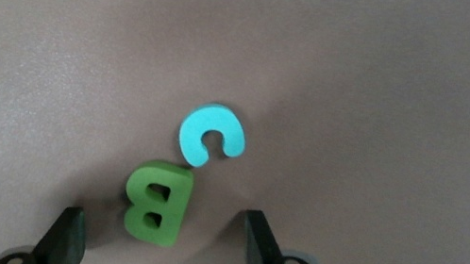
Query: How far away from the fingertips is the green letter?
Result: 1.7cm
